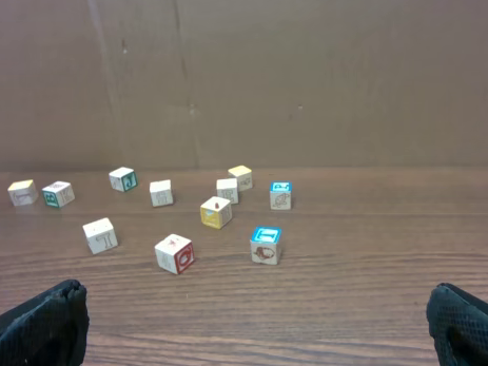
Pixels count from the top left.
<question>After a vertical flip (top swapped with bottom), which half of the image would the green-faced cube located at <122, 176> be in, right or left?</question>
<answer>Left</answer>
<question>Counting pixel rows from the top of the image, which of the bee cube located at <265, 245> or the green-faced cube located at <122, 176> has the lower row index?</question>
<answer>The green-faced cube</answer>
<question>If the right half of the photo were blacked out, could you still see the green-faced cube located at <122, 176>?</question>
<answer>Yes</answer>
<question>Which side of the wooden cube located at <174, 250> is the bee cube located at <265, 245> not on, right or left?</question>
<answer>Left</answer>
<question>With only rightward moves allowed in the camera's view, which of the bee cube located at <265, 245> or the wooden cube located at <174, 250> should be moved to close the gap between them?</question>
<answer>The wooden cube</answer>
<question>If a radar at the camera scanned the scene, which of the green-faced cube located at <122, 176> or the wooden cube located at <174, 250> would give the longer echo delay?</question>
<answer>The green-faced cube</answer>
